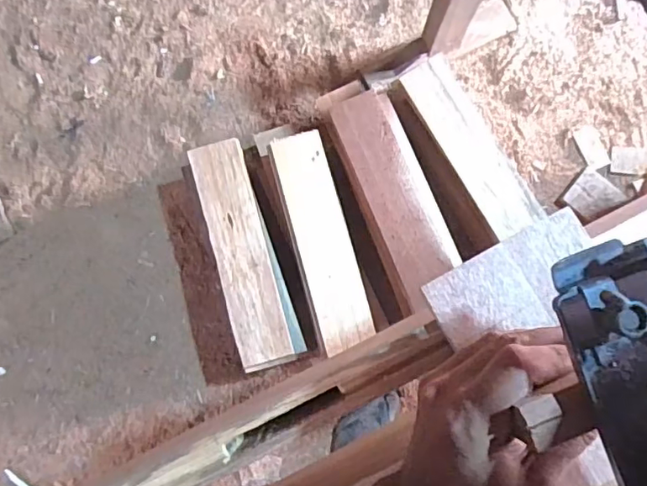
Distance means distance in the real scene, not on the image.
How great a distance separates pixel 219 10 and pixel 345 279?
74.4 centimetres

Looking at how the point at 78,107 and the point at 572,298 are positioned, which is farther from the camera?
the point at 78,107

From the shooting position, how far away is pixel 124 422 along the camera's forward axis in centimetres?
126.6

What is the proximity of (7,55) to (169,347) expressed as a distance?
2.579 feet

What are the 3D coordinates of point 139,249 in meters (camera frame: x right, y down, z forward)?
(-0.447, 0.015, 1.287)

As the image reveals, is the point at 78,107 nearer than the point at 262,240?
No

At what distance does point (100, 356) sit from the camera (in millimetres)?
1263

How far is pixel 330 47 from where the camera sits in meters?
1.32

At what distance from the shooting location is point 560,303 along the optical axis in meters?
0.24

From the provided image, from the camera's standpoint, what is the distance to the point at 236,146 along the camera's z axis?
3.687 feet

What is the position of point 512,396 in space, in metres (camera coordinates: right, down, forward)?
(0.094, 0.076, 0.262)

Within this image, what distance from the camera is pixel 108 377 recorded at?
126.5cm

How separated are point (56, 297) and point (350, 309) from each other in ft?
2.33

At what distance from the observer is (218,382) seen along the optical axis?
1.26m

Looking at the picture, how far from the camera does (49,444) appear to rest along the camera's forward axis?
4.103 feet

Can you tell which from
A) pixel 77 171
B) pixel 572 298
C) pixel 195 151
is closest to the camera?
pixel 572 298

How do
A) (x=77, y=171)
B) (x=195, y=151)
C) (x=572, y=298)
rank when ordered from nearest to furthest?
(x=572, y=298)
(x=195, y=151)
(x=77, y=171)

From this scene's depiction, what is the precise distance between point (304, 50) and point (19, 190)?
75.6 centimetres

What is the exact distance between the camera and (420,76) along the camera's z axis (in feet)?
3.76

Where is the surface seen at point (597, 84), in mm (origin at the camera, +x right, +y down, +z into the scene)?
(674, -389, 1300)

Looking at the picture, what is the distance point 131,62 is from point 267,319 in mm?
716

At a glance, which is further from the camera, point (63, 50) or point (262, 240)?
point (63, 50)

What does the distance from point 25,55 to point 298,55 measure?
64.6 centimetres
